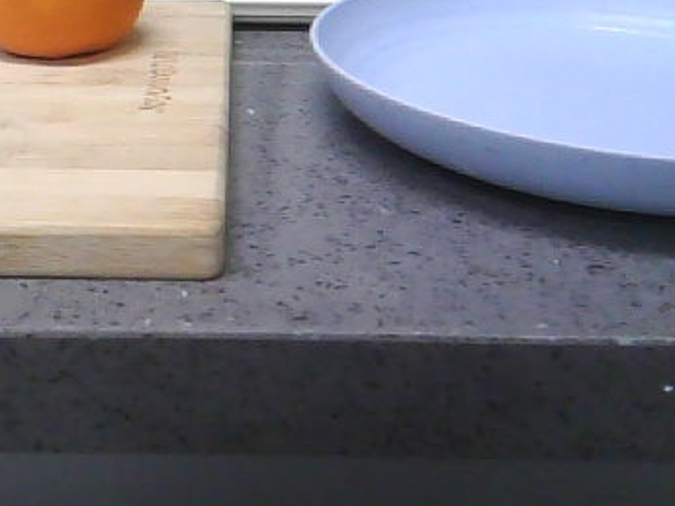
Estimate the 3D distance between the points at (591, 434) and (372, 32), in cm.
21.9
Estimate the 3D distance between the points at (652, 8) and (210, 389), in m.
0.312
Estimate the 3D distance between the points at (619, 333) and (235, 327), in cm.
9.7
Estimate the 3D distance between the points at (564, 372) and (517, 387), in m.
0.012
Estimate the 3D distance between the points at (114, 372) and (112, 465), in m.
0.050
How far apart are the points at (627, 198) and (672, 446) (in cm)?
6.8
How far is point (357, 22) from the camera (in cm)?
42.0
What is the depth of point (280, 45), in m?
0.486
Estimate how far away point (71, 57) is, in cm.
38.4
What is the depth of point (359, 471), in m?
0.284
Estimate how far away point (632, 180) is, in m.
0.267
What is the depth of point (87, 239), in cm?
26.0
